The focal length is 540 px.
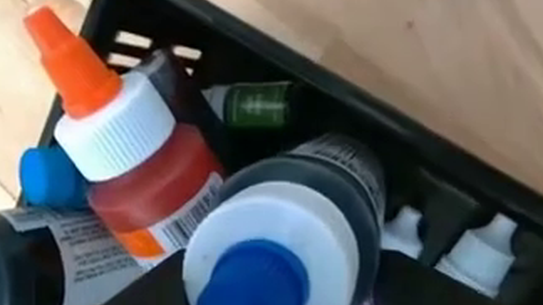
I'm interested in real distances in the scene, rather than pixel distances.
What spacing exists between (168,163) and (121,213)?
0.02m

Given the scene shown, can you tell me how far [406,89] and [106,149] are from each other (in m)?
0.09

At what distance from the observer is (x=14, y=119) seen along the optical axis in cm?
23.4

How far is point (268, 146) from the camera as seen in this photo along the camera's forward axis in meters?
0.17

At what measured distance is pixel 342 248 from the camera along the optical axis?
0.270 ft

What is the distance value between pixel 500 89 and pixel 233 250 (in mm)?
111

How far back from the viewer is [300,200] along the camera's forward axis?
85 mm

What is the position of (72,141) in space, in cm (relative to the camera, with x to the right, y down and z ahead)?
(-4.8, -0.3, 12.7)

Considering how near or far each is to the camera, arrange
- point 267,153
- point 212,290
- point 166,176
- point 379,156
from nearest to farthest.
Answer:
1. point 212,290
2. point 166,176
3. point 379,156
4. point 267,153

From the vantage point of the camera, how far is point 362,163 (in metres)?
0.13

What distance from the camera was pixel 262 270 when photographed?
0.08m

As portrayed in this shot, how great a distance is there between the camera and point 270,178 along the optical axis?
0.10m

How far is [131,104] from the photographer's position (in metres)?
0.13

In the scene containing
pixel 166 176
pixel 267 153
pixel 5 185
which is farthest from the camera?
pixel 5 185

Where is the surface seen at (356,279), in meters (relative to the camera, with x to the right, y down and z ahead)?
(0.013, 0.020, 0.085)

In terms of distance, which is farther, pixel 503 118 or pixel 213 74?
pixel 213 74

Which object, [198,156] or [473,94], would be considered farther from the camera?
[473,94]

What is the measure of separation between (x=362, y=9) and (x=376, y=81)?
0.02 meters

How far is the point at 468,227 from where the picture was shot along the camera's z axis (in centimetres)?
15.3

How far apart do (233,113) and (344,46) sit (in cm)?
4.2

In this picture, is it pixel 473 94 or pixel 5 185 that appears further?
pixel 5 185

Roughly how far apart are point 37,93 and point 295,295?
187 mm

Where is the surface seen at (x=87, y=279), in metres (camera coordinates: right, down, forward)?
(-0.052, 0.036, 0.149)
